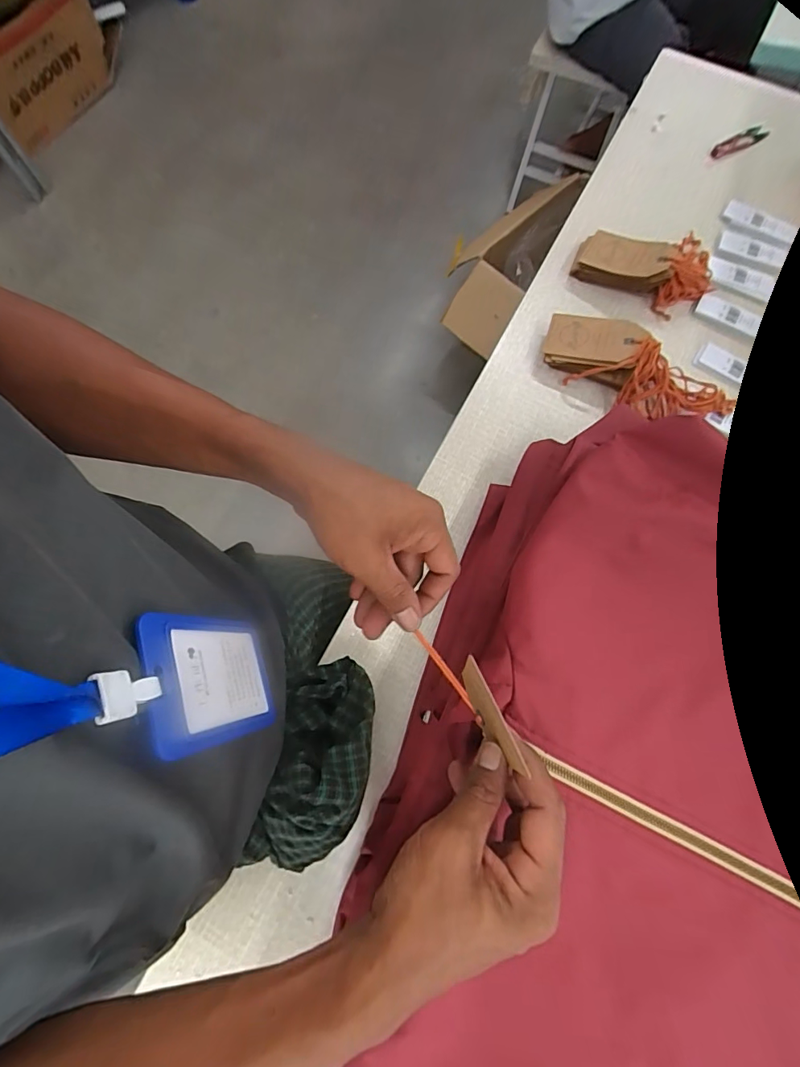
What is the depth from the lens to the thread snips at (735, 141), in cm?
63.0
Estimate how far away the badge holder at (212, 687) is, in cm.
25.7
